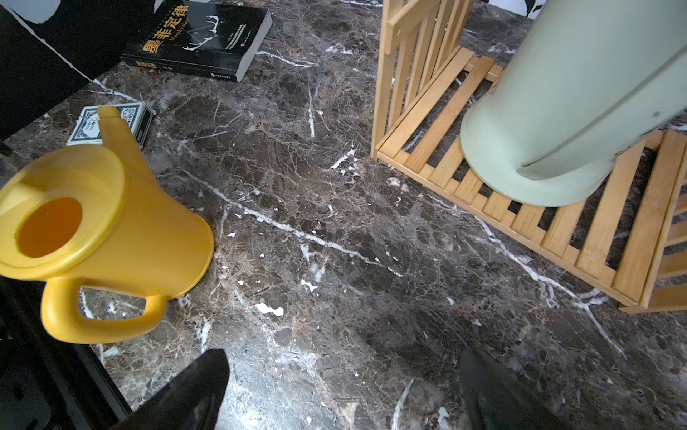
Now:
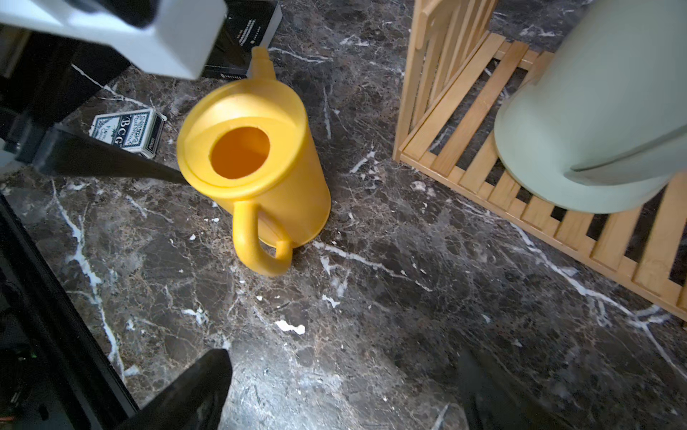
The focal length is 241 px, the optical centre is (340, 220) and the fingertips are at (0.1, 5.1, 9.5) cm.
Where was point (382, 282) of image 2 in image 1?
[357, 268]
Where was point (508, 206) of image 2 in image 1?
[471, 200]
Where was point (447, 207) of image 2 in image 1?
[419, 201]
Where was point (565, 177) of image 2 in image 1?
[517, 173]
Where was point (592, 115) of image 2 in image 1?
[533, 116]
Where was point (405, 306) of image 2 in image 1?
[378, 290]
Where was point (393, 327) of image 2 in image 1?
[366, 309]
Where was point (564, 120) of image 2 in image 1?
[515, 121]
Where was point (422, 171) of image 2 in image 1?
[397, 168]
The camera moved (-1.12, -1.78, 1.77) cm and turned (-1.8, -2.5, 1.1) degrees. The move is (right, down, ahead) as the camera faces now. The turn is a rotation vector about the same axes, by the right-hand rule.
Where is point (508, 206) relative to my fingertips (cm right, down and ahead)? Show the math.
In image 1: (471, 200)
Lens distortion: small
Corrected for the turn = (471, 200) rotated by (1.8, 2.5, -1.1) degrees = (485, 189)
Shift in x = 485 - 508 = -23 px
Pixels from centre = 485 - 340 = 145 px
Depth = (focal length · move right - pixels from centre · move ahead) / shift = (241 · (-1.12) - 145 · 1.77) / (-23) = (-269.92 - 256.65) / (-23) = -526.57 / (-23) = 22.9 cm
Right of the camera = (x - centre x) · depth / focal length = (508 - 340) · 22.9 / 241 = 16.0 cm
Down from the camera = (y - centre y) · depth / focal length = (206 - 220) · 22.9 / 241 = -1.3 cm
From the fingertips = (right, down, depth) - fingertips = (16.0, -1.3, 22.9) - (0.1, 5.1, 9.5) = (15.9, -6.4, 13.4) cm
Between the fingers? no
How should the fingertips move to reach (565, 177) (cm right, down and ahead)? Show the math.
In image 1: (517, 173)
Lens distortion: small
Corrected for the turn = (517, 173) rotated by (1.8, 2.5, -1.1) degrees = (534, 160)
Shift in x = 534 - 565 = -31 px
Pixels from centre = 534 - 340 = 194 px
Depth = (focal length · move right - pixels from centre · move ahead) / shift = (241 · (-1.12) - 194 · 1.77) / (-31) = (-269.92 - 343.38) / (-31) = -613.3 / (-31) = 19.8 cm
Right of the camera ≈ 18.6 cm
Down from the camera ≈ -3.4 cm
From the fingertips = (right, down, depth) - fingertips = (18.6, -3.4, 19.8) - (0.1, 5.1, 9.5) = (18.5, -8.5, 10.3) cm
Between the fingers? no
